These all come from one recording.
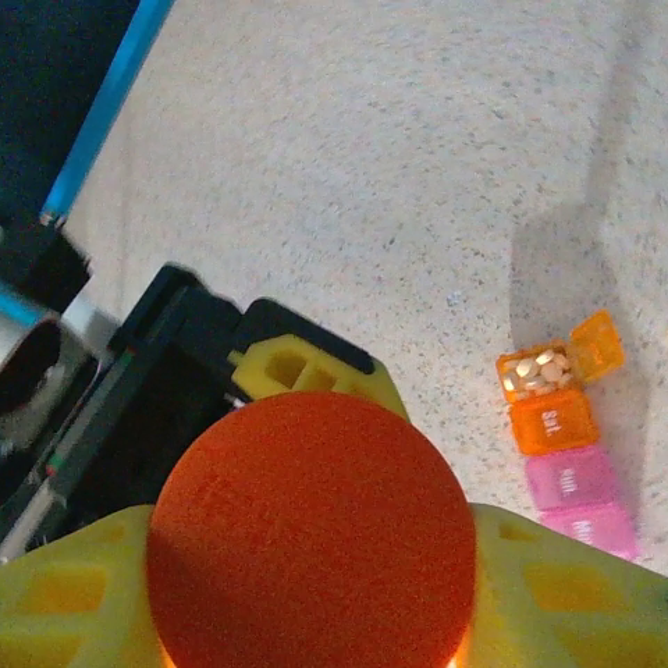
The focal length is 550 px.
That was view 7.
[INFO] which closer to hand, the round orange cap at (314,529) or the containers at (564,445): the round orange cap
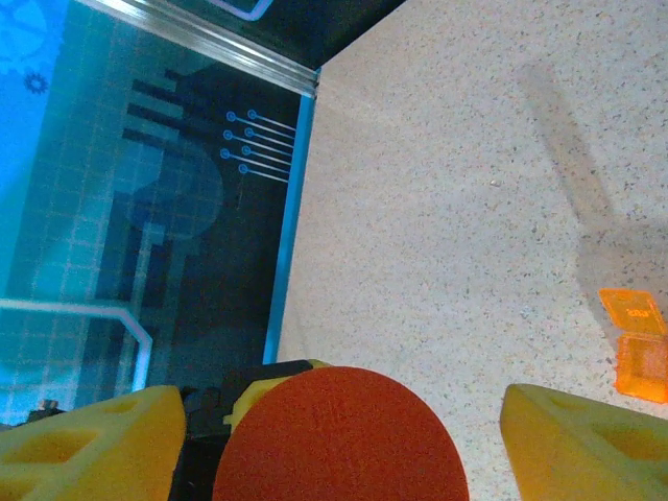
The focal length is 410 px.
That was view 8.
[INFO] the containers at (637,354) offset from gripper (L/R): 19 centimetres to the right
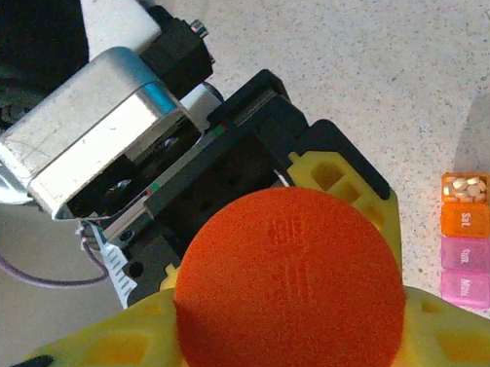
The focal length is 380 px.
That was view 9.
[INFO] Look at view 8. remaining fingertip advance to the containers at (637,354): 13 centimetres
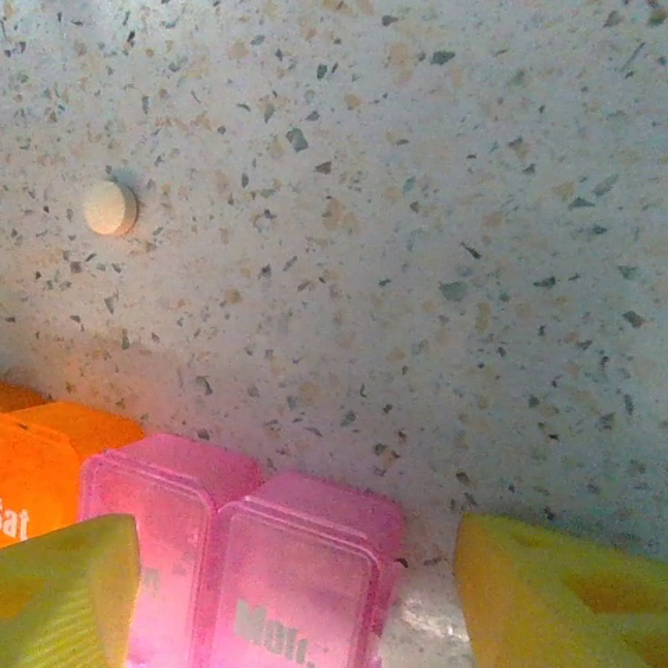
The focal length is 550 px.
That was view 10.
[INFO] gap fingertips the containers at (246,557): 1 centimetre
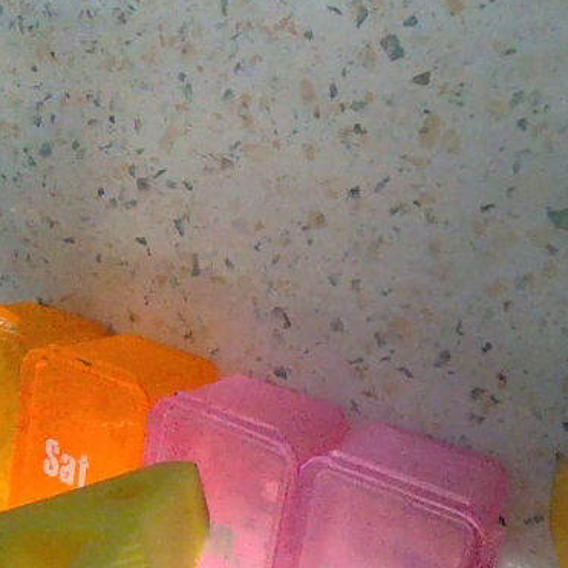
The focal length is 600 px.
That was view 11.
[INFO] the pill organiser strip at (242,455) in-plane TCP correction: 2 centimetres to the left / 1 centimetre up
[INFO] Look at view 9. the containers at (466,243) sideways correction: 15 centimetres to the right
